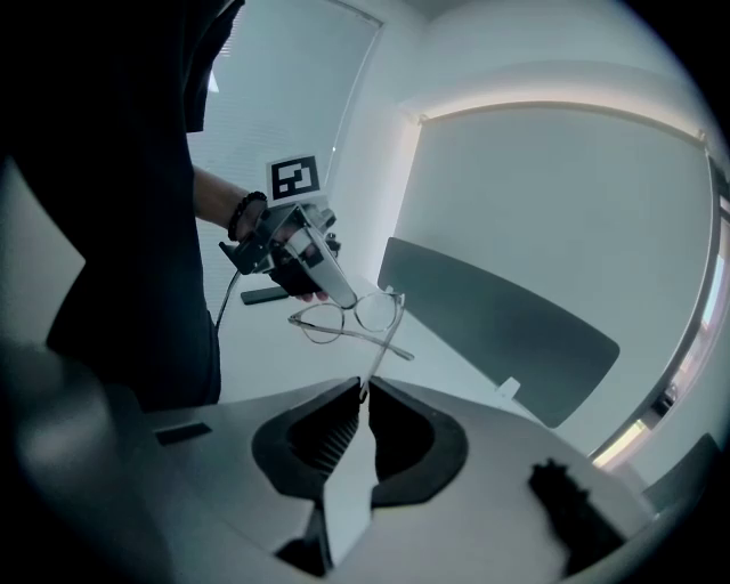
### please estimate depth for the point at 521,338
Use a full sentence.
From where the picture was taken, the point at 521,338 is about 0.304 m away.

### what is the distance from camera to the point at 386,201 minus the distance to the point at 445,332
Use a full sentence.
Along the viewing axis, the point at 386,201 lies beyond the point at 445,332 by 0.346 m.

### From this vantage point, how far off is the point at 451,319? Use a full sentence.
The distance between the lens and the point at 451,319 is 0.478 m.

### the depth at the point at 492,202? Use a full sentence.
Relative to the camera, the point at 492,202 sits at a depth of 0.487 m.

